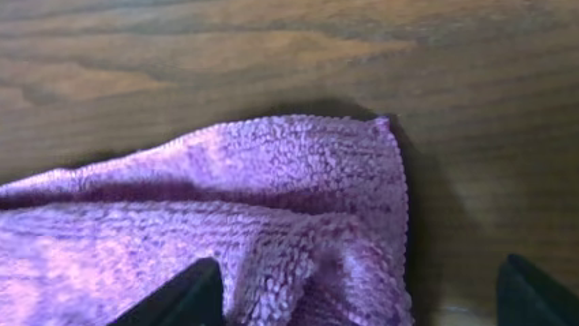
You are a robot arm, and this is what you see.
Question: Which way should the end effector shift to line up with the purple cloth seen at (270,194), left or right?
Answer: left

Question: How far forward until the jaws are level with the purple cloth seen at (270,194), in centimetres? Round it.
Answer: 3

